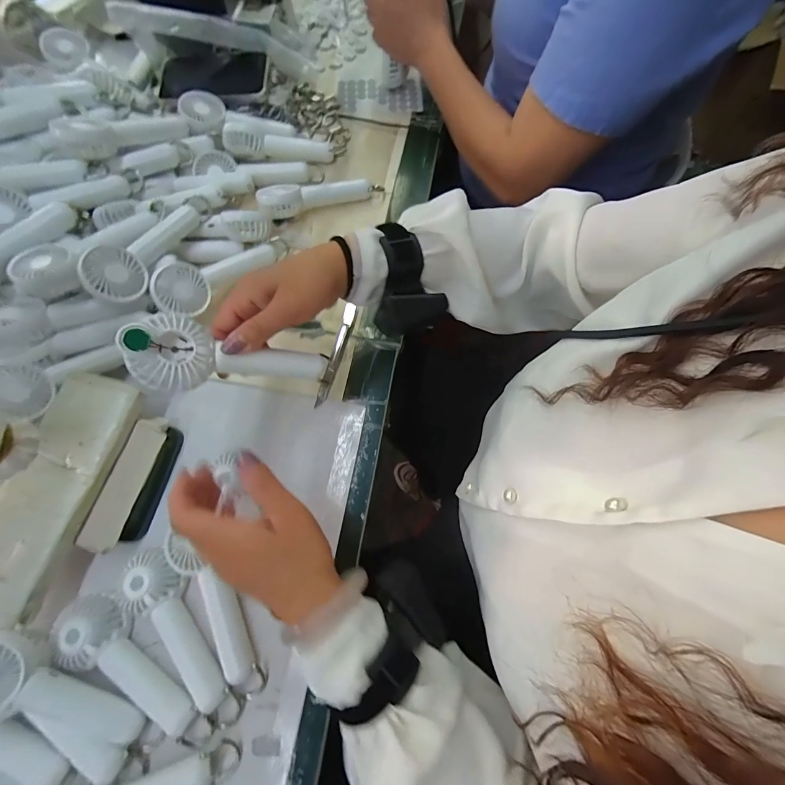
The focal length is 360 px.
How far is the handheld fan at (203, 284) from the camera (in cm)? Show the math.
Edge pixels: (150, 277), (284, 254)
Physical span across the view ≈ 16.5 cm
Span in the image = √((284 - 150)² + (277 - 254)²) = 136 px
Depth = focal length · physical span / span in the image = 360 · 16.5 / 136 = 43.7 cm
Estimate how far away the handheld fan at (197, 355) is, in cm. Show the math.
Edge pixels: (122, 357), (326, 358)
Physical span across the view ≈ 16.5 cm
Span in the image = √((326 - 122)² + (358 - 357)²) = 204 px
Depth = focal length · physical span / span in the image = 360 · 16.5 / 204 = 29.1 cm
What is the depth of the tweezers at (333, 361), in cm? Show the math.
Edge pixels: (354, 305), (318, 407)
Physical span across the view ≈ 12.6 cm
Span in the image = √((354 - 318)² + (407 - 305)²) = 108 px
Depth = focal length · physical span / span in the image = 360 · 12.6 / 108 = 42.0 cm
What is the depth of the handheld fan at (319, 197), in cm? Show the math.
Edge pixels: (256, 200), (382, 191)
Physical span across the view ≈ 16.8 cm
Span in the image = √((382 - 256)² + (200 - 191)²) = 126 px
Depth = focal length · physical span / span in the image = 360 · 16.8 / 126 = 48.0 cm
